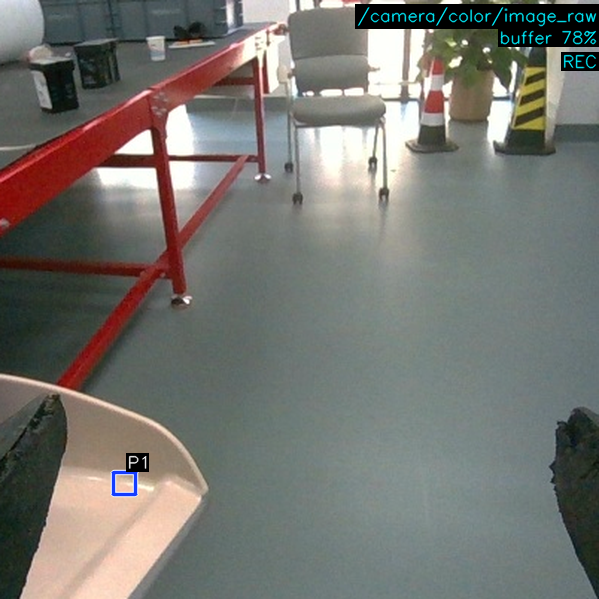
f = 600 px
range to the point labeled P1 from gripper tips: 21 cm
